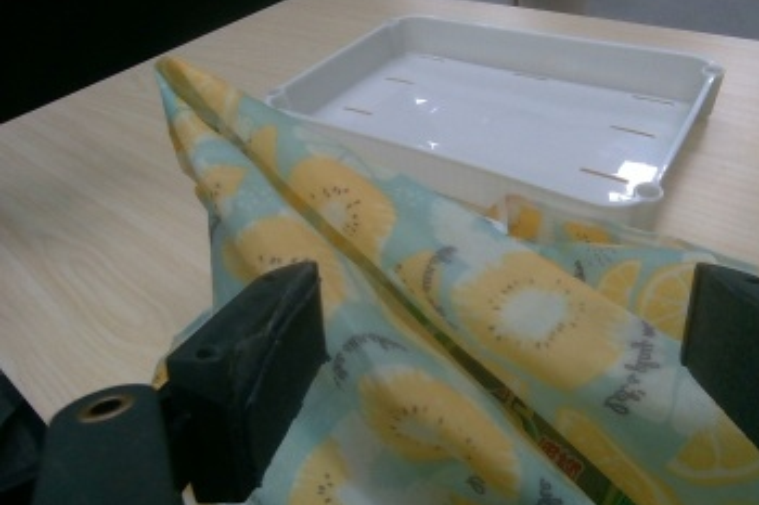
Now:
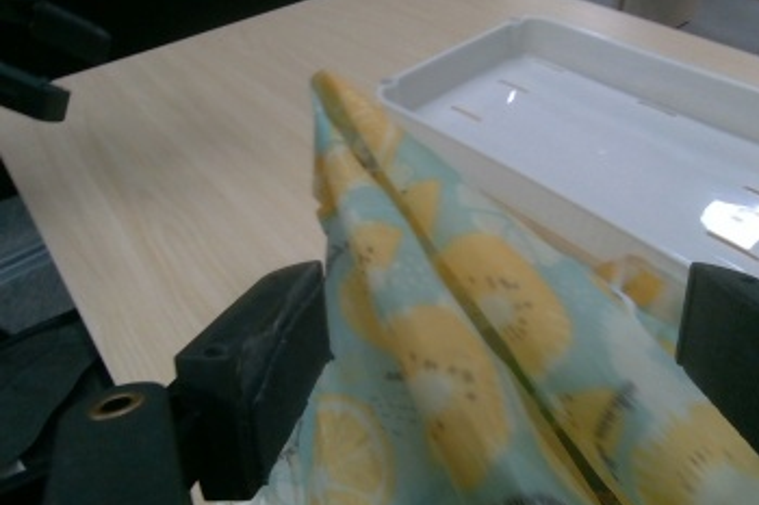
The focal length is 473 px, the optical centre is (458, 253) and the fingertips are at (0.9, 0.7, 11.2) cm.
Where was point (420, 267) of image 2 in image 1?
[264, 191]
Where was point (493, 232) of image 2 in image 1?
[327, 156]
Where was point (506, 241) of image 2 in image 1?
[340, 162]
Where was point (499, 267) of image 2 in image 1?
[331, 179]
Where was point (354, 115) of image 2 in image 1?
[198, 88]
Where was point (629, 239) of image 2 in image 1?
[506, 181]
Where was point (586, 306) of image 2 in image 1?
[417, 202]
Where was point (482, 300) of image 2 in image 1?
[323, 209]
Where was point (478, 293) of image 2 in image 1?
[319, 206]
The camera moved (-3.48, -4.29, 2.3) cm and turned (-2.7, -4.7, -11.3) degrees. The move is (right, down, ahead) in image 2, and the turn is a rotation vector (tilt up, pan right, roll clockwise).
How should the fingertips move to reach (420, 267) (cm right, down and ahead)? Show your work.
In image 1: (264, 191)
Lens distortion: small
With the camera's turn undone = (264, 191) rotated by (2.7, 4.7, 11.3) degrees = (324, 138)
Parallax in y = 138 - 267 = -129 px
Pixels from centre = 138 - 253 = -115 px
Depth = (focal length * move down - pixels from centre * move ahead) / parallax = (473 * (-4.29) - (-115) * 2.3) / (-129) = (-2029.17 - (-264.5)) / (-129) = -1764.67 / (-129) = 13.7 cm
Right of the camera = (x - centre x) * depth / focal length = (420 - 458) * 13.7 / 473 = -1.1 cm
Down from the camera = (y - centre y) * depth / focal length = (267 - 253) * 13.7 / 473 = 0.4 cm
Offset = (right, down, depth) - fingertips = (-1.1, 0.4, 13.7) - (0.9, 0.7, 11.2) = (-2.0, -0.3, 2.5) cm
Between the fingers? no
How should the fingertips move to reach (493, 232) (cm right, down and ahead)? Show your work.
In image 1: (327, 156)
Lens distortion: small
With the camera's turn undone = (327, 156) rotated by (2.7, 4.7, 11.3) degrees = (390, 115)
Parallax in y = 115 - 232 = -117 px
Pixels from centre = 115 - 253 = -138 px
Depth = (focal length * move down - pixels from centre * move ahead) / parallax = (473 * (-4.29) - (-138) * 2.3) / (-117) = (-2029.17 - (-317.4)) / (-117) = -1711.77 / (-117) = 14.6 cm
Right of the camera = (x - centre x) * depth / focal length = (493 - 458) * 14.6 / 473 = 1.1 cm
Down from the camera = (y - centre y) * depth / focal length = (232 - 253) * 14.6 / 473 = -0.6 cm
Offset = (right, down, depth) - fingertips = (1.1, -0.6, 14.6) - (0.9, 0.7, 11.2) = (0.2, -1.3, 3.4) cm
Between the fingers? no
